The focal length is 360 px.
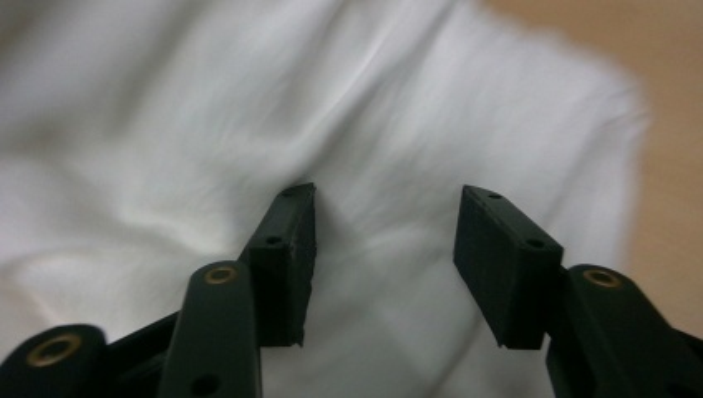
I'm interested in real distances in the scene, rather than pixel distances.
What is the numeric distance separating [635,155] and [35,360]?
0.17m

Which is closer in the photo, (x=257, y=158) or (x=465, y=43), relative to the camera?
(x=257, y=158)

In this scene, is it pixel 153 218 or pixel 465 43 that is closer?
pixel 153 218

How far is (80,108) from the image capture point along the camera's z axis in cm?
10.6

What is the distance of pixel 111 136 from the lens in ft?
0.36

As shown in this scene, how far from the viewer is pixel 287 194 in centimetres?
9.8

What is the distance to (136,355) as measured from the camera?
0.06 m

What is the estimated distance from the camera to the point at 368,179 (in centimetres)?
11.0

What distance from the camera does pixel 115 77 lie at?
0.11 metres

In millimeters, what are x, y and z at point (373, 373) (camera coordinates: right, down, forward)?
(6, 45, 92)

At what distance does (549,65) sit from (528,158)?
0.06m

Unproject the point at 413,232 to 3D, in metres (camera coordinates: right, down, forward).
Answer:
(0.019, 0.010, 0.107)

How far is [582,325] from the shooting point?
5.9 cm

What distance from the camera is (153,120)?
0.11 m

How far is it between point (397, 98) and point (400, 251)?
0.167ft

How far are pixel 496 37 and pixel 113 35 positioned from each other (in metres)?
0.14

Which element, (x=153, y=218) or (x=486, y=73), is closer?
(x=153, y=218)

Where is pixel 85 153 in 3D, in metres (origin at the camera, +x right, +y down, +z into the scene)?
(-0.079, -0.013, 0.106)

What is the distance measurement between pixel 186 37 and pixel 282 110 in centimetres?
3.8

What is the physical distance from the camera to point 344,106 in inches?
4.44

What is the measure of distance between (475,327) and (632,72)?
13.0 cm
